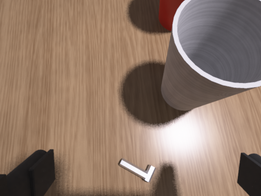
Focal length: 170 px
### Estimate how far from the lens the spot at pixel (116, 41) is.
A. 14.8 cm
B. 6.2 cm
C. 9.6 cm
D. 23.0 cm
D

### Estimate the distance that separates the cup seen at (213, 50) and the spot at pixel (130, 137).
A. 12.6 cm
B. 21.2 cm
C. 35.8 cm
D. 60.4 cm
A

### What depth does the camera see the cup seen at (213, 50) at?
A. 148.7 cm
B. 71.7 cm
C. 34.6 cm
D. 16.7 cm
D

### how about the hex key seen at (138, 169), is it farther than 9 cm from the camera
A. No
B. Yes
B

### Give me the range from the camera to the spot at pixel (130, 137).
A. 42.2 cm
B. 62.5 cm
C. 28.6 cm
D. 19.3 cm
D

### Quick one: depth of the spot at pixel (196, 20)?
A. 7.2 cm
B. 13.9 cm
B

